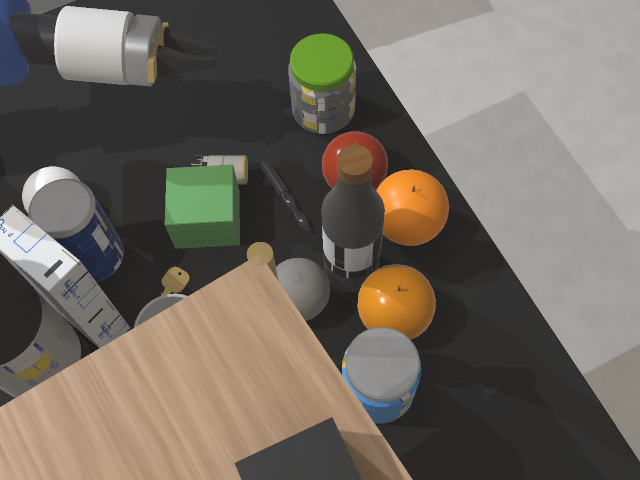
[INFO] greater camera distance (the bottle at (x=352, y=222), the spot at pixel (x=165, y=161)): The spot at pixel (x=165, y=161)
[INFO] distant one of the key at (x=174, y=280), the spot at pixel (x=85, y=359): The key at (x=174, y=280)
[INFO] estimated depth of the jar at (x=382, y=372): 72.5 cm
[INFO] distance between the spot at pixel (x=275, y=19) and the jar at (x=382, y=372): 51.7 cm
